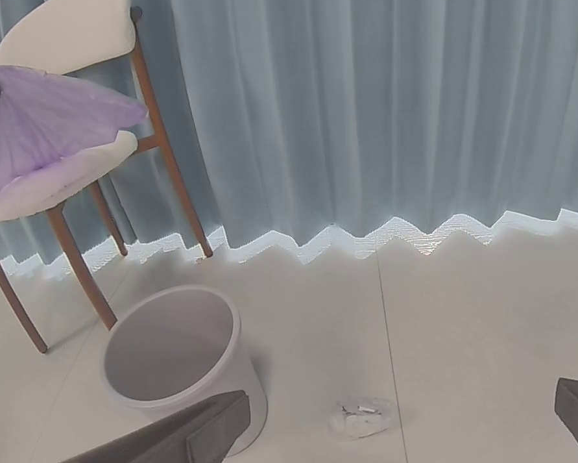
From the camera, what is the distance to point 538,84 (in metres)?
0.62

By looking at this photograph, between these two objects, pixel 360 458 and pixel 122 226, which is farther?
pixel 122 226

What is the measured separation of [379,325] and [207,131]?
0.63m

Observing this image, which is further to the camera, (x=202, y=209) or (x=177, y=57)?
(x=202, y=209)

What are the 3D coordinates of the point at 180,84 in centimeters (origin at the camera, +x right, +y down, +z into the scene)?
(-29.3, -36.3, 84.5)

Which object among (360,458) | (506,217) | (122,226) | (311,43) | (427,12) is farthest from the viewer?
(122,226)

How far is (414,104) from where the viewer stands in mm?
741

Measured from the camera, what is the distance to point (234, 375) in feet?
1.62

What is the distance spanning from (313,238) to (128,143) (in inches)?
22.13

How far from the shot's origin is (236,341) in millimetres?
491

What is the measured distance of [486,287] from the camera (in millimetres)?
730

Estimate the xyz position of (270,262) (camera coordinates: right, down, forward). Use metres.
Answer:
(-0.055, 0.088, 0.991)

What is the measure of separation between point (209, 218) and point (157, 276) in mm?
235

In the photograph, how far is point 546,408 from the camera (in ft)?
1.49

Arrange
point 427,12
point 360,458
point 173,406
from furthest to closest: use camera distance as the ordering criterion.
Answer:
point 427,12 > point 360,458 > point 173,406

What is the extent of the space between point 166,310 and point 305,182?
49.0 cm

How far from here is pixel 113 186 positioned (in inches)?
42.07

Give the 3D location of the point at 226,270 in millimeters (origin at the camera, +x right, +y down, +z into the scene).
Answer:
(-183, 110, 1002)

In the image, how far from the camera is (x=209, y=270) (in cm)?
102.1

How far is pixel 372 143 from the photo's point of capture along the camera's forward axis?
824 millimetres

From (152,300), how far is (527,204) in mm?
980

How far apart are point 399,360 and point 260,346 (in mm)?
308

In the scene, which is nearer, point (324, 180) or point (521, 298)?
point (521, 298)
